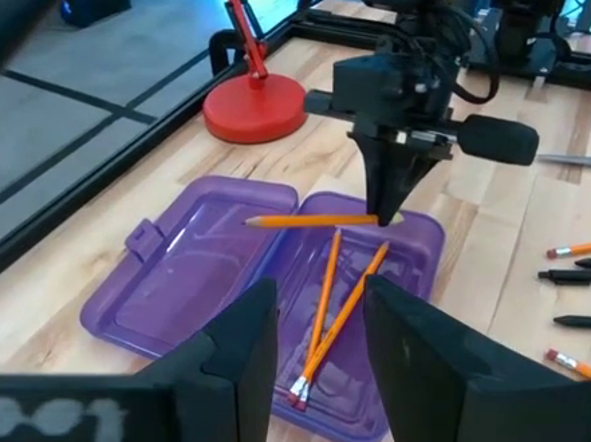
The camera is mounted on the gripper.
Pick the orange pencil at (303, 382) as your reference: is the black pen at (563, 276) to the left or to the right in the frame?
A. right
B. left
A. right
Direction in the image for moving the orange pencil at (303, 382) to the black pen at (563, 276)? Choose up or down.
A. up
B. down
A. up
